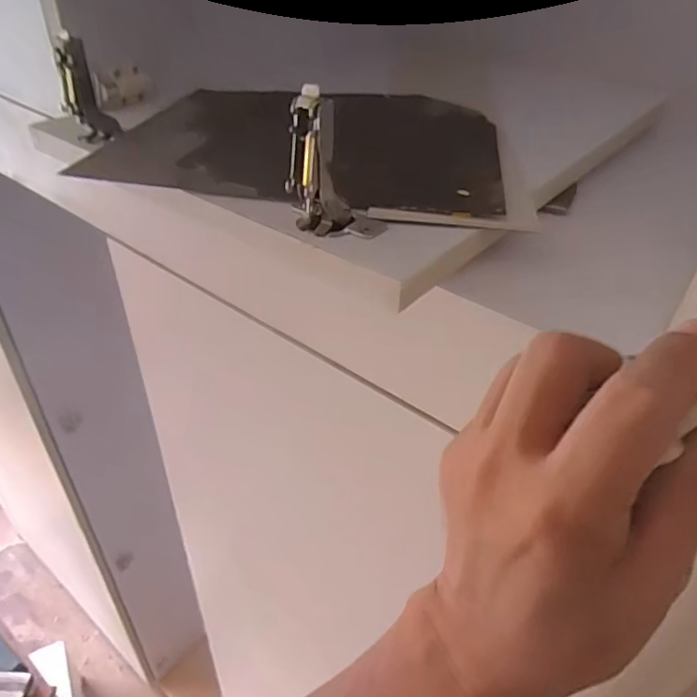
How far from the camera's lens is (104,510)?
1491mm

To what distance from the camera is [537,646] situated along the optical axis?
0.632ft

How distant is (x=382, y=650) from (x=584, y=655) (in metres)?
0.089

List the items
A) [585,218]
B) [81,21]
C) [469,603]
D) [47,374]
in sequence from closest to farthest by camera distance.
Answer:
[469,603] < [585,218] < [81,21] < [47,374]

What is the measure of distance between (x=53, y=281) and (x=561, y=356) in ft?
3.919

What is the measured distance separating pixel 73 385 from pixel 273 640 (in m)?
0.738

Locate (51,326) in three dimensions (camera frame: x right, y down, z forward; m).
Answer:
(-0.620, -0.046, 1.170)

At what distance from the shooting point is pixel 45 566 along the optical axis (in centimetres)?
230.7

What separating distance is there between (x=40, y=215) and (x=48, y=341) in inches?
10.27

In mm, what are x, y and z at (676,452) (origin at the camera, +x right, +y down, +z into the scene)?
(111, 35, 189)

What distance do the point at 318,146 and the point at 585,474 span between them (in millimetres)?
203

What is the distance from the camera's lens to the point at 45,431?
1261 mm

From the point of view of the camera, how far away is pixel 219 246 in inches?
18.52

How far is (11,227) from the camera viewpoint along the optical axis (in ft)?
3.353

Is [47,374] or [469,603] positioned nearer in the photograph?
[469,603]

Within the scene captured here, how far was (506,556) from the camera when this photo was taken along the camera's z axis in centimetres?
18.9

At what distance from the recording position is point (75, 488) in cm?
138.8

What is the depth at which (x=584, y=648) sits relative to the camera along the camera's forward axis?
19.1cm

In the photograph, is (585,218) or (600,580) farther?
(585,218)

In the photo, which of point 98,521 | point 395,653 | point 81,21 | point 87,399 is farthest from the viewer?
point 98,521

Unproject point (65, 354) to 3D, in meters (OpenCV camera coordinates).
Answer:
(-0.622, 0.013, 1.233)

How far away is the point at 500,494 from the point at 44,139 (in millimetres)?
458

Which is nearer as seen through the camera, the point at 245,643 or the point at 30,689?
the point at 245,643
